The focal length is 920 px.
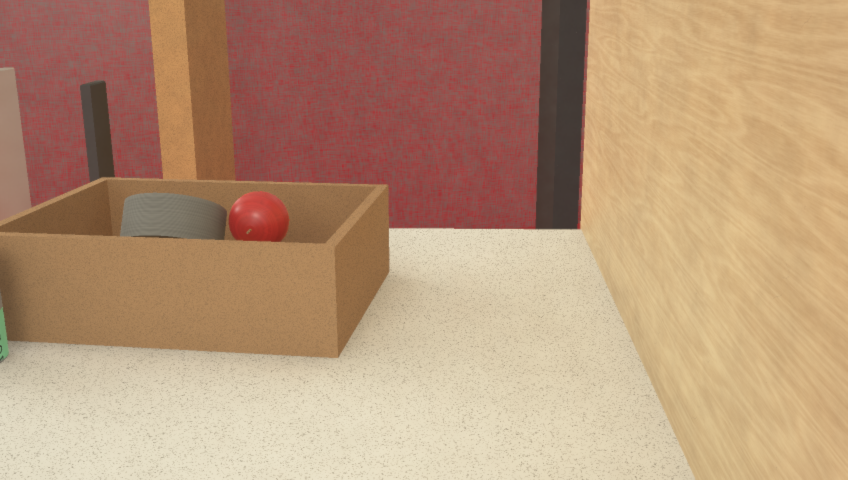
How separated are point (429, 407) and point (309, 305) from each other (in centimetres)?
17.9

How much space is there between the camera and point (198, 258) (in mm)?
951

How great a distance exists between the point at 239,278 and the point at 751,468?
551 millimetres

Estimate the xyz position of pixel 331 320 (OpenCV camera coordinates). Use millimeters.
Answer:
(-95, 83, 948)

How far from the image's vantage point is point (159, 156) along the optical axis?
3.842 m

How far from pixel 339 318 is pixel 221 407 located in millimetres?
163

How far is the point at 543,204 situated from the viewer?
2786 millimetres

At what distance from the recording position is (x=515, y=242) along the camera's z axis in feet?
4.554

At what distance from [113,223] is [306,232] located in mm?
274

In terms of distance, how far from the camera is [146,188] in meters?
1.248

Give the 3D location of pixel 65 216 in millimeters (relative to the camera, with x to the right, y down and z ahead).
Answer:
(-448, -29, 1150)

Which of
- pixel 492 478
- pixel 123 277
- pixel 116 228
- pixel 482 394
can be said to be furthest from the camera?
pixel 116 228

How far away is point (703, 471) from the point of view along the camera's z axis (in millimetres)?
703

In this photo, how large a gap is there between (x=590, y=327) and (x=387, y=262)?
1.005 ft

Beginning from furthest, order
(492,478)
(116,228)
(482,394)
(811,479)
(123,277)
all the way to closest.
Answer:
(116,228)
(123,277)
(482,394)
(492,478)
(811,479)

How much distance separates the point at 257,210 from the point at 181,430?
0.967 ft

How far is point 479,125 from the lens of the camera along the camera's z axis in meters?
4.199

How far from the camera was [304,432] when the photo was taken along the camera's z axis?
80.6 cm

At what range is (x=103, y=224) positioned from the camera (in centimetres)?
124.7

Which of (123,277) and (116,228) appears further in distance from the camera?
(116,228)

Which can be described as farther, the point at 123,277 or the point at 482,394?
the point at 123,277

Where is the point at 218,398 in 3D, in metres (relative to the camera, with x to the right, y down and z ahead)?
(-0.195, 0.150, 0.872)
